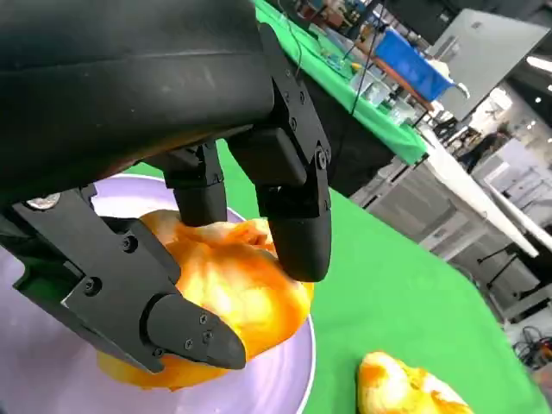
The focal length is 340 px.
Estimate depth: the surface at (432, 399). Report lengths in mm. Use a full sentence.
The surface at (432, 399) lies at roughly 242 mm from the camera.
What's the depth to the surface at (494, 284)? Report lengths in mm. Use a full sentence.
The surface at (494, 284) lies at roughly 3133 mm from the camera.
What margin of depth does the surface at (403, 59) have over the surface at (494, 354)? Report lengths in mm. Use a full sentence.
In this image, the surface at (403, 59) is behind the surface at (494, 354) by roughly 458 mm.
